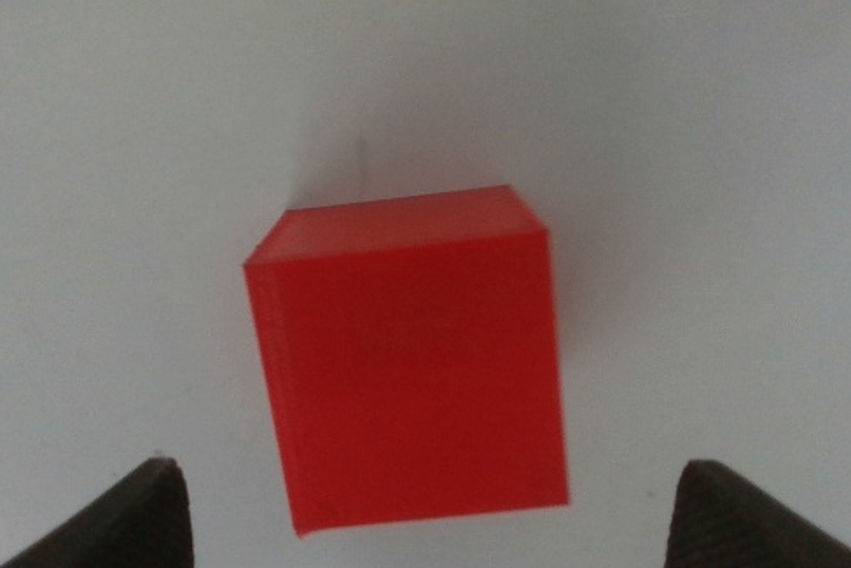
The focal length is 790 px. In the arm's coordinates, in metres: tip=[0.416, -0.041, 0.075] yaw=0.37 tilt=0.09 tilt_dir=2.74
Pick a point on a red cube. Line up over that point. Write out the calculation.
Red cube: at (411, 376)
Spot straight below the gripper: (431, 452)
Error right in the image ~ -0.003 m
Error up in the image ~ 0.014 m
Image right, in the arm's axes = (cos(yaw), sin(yaw)) = (cos(0.37), sin(0.37)) = (0.932, 0.362)
Image up, in the arm's axes = (-sin(yaw), cos(yaw)) = (-0.362, 0.932)
Move = error right * image right + error up * image up = -0.003 * (0.932, 0.362) + 0.014 * (-0.362, 0.932) = (-0.008, 0.012) m
New position = tip + move = (0.416, -0.041) + (-0.008, 0.012) = (0.408, -0.029) m
Distance to move = sqrt((-0.008)**2 + 0.012**2) = 0.014 m
Lined up already (within 0.02 m)? 0.014 < 0.02, so yes
